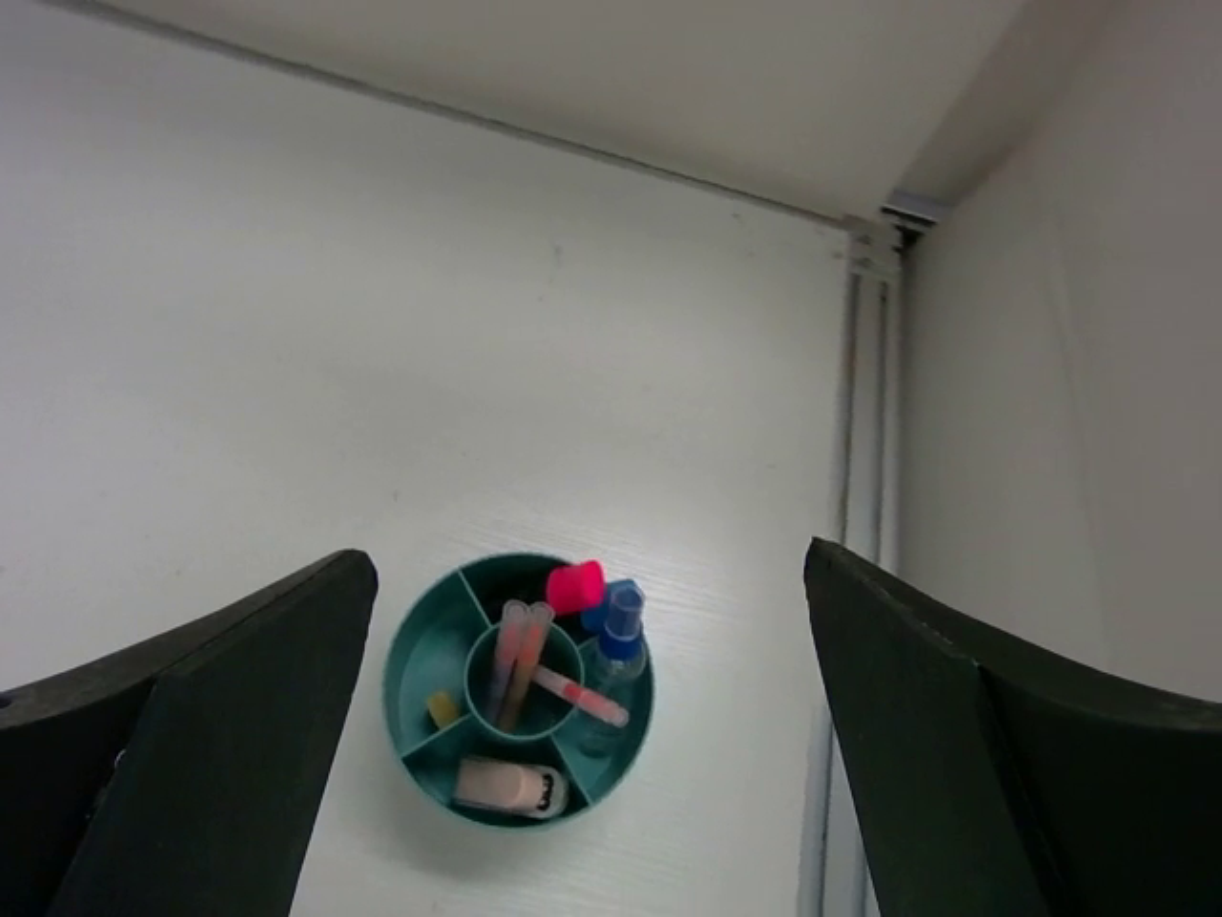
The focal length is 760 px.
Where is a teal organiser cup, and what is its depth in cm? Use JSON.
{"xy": [443, 644], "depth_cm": 46.7}
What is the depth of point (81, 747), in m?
0.068
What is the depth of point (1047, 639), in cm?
46.5
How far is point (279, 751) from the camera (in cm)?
10.7
